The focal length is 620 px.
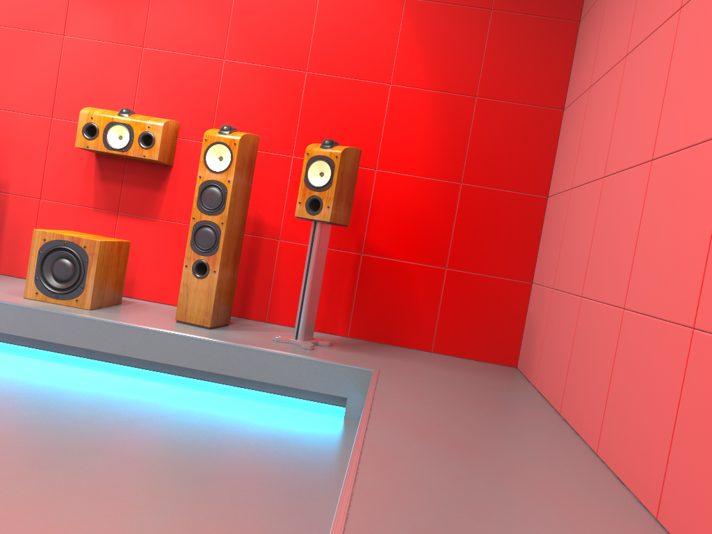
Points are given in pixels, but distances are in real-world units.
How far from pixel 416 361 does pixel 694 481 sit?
1865 millimetres

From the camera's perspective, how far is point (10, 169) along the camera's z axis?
3.78m

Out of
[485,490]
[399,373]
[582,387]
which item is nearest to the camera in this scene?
[485,490]

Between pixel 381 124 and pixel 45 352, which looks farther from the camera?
pixel 381 124

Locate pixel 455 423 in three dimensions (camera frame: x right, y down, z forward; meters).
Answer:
(0.35, 0.55, 2.18)

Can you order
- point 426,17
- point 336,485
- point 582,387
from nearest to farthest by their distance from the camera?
point 336,485 < point 582,387 < point 426,17

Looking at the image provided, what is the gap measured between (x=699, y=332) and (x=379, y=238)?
2.23 m

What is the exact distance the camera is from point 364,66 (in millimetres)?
3588

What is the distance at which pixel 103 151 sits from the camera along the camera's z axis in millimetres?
3493

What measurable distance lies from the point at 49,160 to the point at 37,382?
1683mm

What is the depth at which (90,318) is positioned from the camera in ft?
9.67

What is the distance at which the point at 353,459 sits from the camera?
165 cm

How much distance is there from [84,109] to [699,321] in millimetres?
3281

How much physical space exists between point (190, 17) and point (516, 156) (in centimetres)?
209

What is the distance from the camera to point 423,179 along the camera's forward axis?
11.7 ft

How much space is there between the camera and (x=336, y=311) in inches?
144

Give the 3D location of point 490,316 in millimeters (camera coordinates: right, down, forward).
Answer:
(780, 288, 3575)

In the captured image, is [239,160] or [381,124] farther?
[381,124]

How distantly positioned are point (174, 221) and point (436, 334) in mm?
1702

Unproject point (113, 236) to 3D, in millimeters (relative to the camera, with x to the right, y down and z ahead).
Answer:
(-1471, -184, 3744)

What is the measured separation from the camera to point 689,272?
1632 mm

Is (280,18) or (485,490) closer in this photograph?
(485,490)

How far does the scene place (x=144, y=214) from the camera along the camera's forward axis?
12.2 feet
